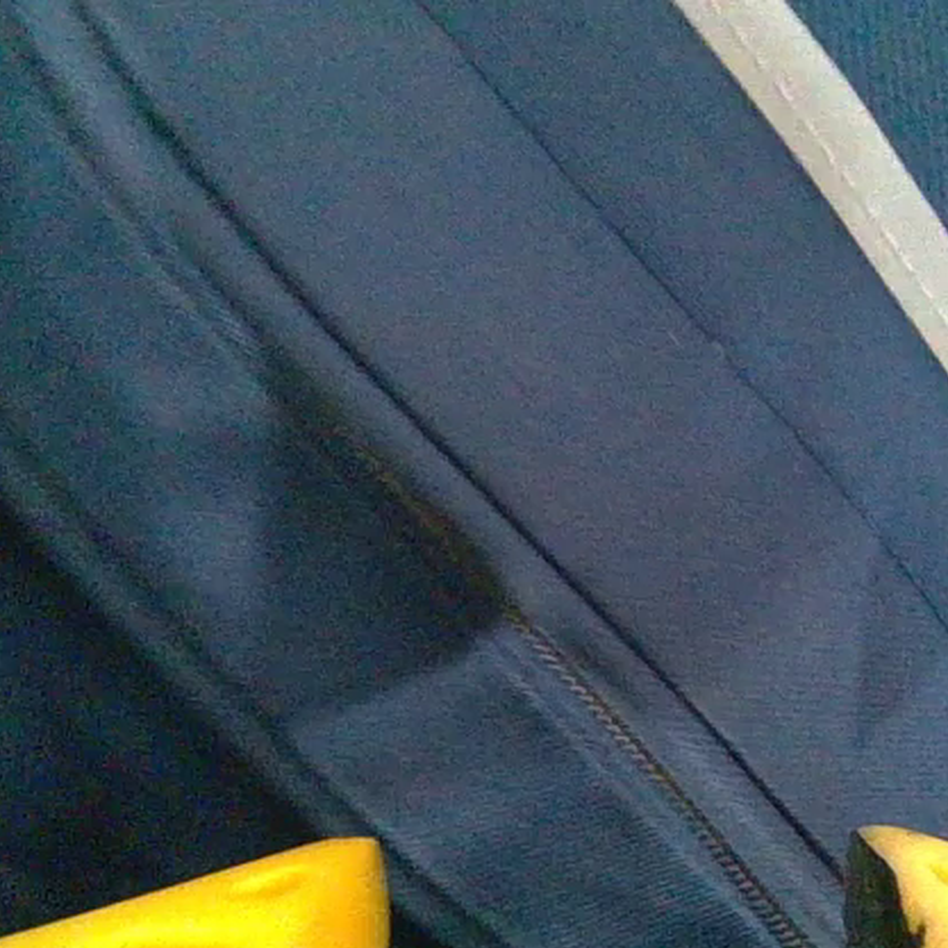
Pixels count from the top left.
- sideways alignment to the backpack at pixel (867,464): 0.034 metres to the right.
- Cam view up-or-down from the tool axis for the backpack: Up.
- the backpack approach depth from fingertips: 0.043 metres.
